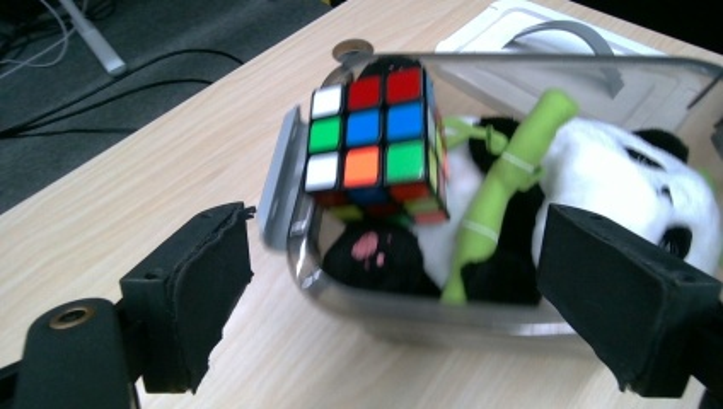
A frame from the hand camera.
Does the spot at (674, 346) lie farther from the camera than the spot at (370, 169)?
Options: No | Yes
No
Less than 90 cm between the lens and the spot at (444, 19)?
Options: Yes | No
Yes
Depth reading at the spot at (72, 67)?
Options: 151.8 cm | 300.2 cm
151.8 cm
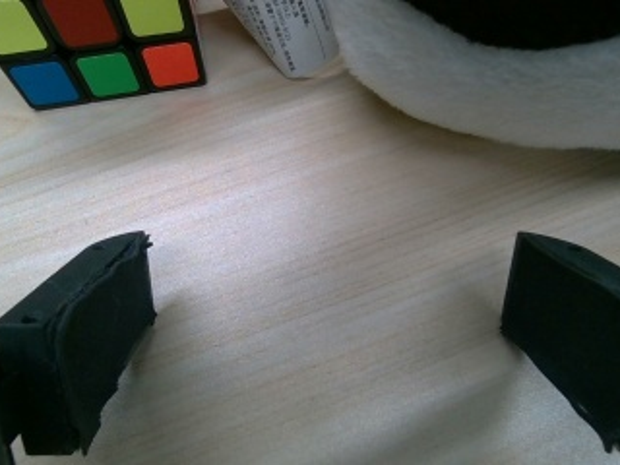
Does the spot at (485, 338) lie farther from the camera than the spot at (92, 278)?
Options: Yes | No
Yes
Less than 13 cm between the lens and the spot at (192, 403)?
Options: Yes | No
Yes
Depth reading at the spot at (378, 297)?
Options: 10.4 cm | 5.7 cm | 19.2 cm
10.4 cm
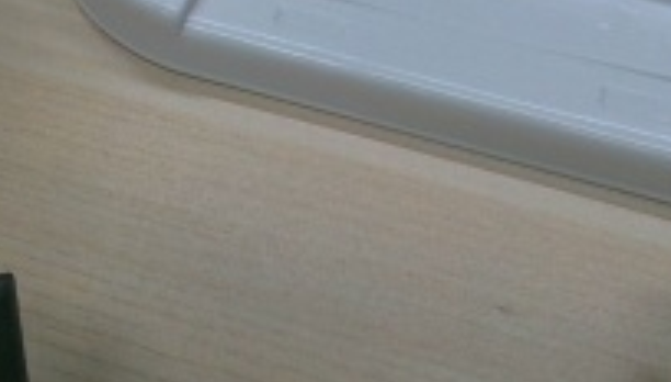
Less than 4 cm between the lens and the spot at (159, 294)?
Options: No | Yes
No
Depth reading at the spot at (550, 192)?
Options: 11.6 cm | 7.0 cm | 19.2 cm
11.6 cm
